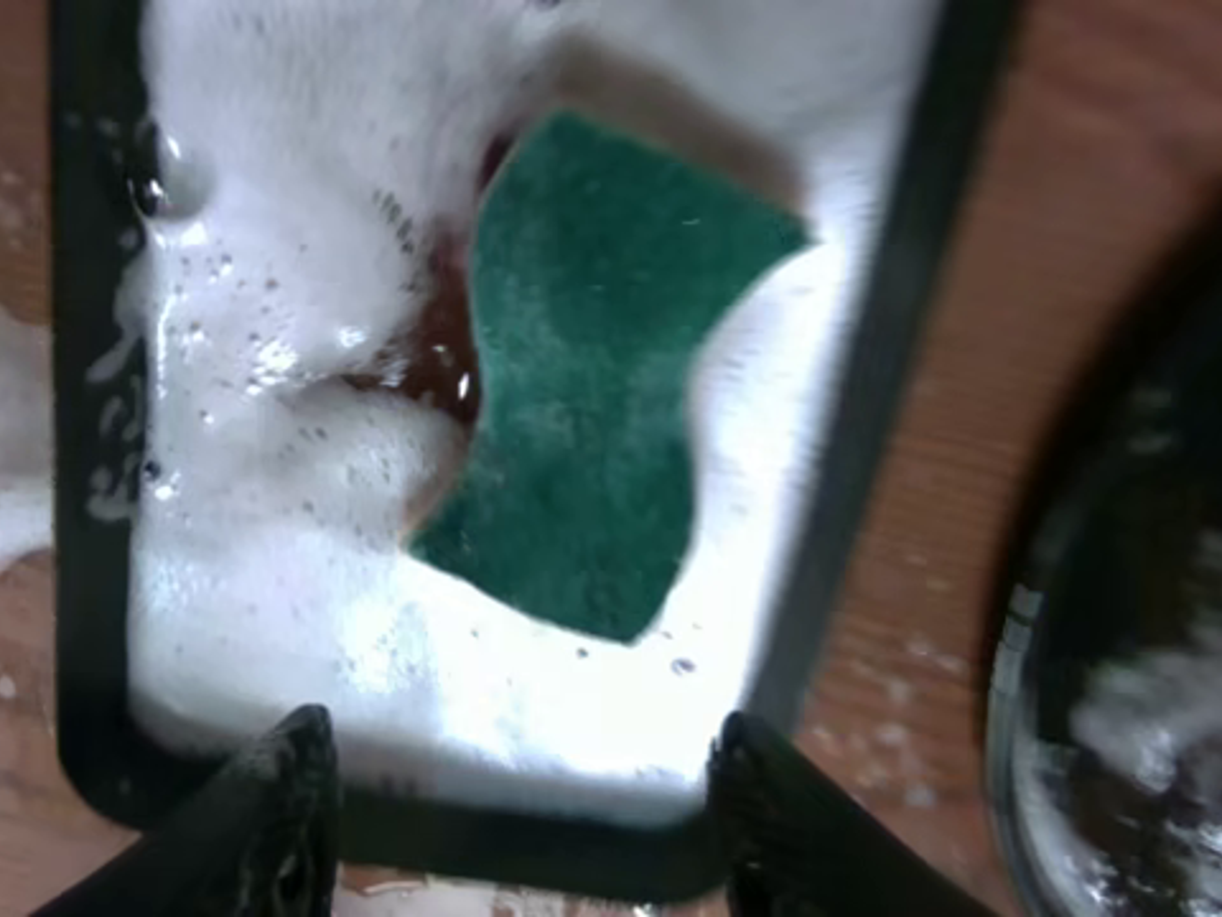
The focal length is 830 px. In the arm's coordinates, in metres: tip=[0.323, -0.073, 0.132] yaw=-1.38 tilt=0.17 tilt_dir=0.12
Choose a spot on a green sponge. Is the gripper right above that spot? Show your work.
Green sponge: at (594, 383)
Spot straight below the gripper: (517, 468)
Error right in the picture ~ 0.018 m
Error up in the picture ~ 0.021 m
Picture right, in the arm's axes = (cos(yaw), sin(yaw)) = (cos(-1.38), sin(-1.38)) = (0.190, -0.982)
Picture up, in the arm's axes = (-sin(yaw), cos(yaw)) = (0.982, 0.190)
Move = error right * picture right + error up * picture up = 0.018 * (0.190, -0.982) + 0.021 * (0.982, 0.190) = (0.024, -0.014) m
Target = tip + move = (0.323, -0.073) + (0.024, -0.014) = (0.347, -0.087) m
Length of the move = sqrt(0.024**2 + (-0.014)**2) = 0.028 m
Lined up (within 0.02 m)? 0.028 >= 0.02, so no
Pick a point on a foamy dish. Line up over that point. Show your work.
Foamy dish: at (87, 510)
Spot straight below the gripper: (517, 468)
Error right in the picture ~ -0.111 m
Error up in the picture ~ -0.015 m
Picture right, in the arm's axes = (cos(yaw), sin(yaw)) = (cos(-1.38), sin(-1.38)) = (0.190, -0.982)
Picture up, in the arm's axes = (-sin(yaw), cos(yaw)) = (0.982, 0.190)
Move = error right * picture right + error up * picture up = -0.111 * (0.190, -0.982) + (-0.015) * (0.982, 0.190) = (-0.036, 0.106) m
Target = tip + move = (0.323, -0.073) + (-0.036, 0.106) = (0.287, 0.033) m
Length of the move = sqrt((-0.036)**2 + 0.106**2) = 0.112 m
Lined up before the move (within 0.02 m)? 0.112 >= 0.02, so no
